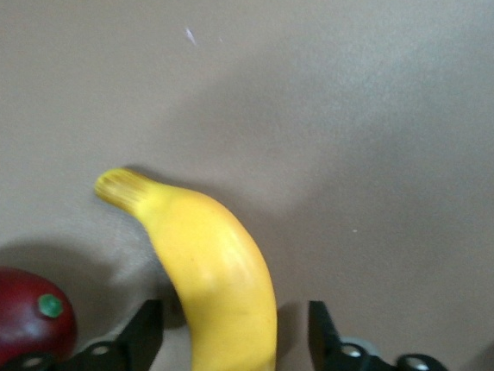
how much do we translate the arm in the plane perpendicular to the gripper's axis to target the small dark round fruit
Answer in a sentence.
I'd say 0.072 meters to the left and 0.025 meters up.
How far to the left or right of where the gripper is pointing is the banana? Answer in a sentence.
My estimate is 0.007 meters to the left.
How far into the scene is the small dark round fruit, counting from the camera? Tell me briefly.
0.118 meters or so.
